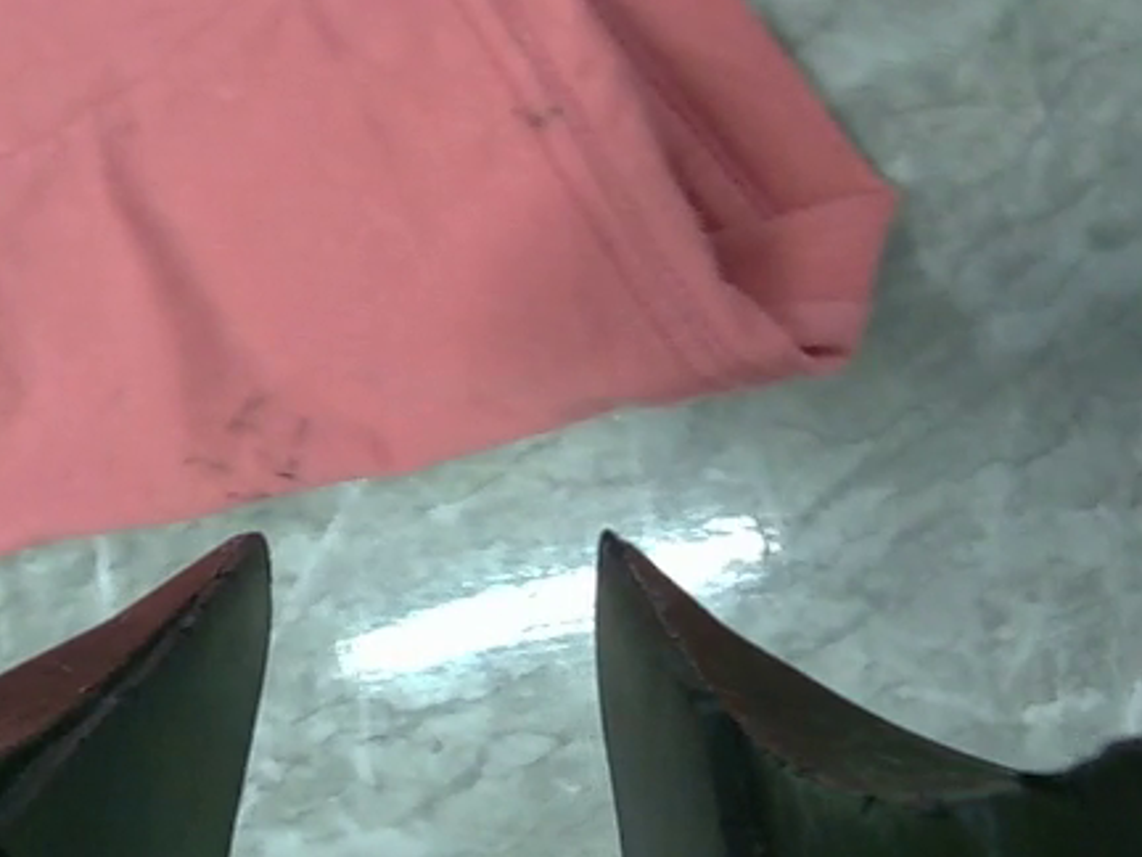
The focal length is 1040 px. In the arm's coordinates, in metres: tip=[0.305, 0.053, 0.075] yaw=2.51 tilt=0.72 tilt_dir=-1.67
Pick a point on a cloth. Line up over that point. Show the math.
Cloth: pixel (101, 167)
Spot straight below the gripper: (578, 446)
Error right in the image ≈ -0.113 m
Error up in the image ≈ 0.053 m
Image right, in the arm's axes = (cos(yaw), sin(yaw)) = (cos(2.51), sin(2.51)) = (-0.807, 0.590)
Image up, in the arm's axes = (-sin(yaw), cos(yaw)) = (-0.590, -0.807)
Move = error right × image right + error up × image up = -0.113 × (-0.807, 0.590) + 0.053 × (-0.590, -0.807) = (0.060, -0.109) m
New position = tip + move = (0.305, 0.053) + (0.060, -0.109) = (0.365, -0.056) m
Length of the move = √(0.060² + (-0.109)²) = 0.124 m
Lined up to begin with (within 0.02 m)? 0.124 ≥ 0.02, so no
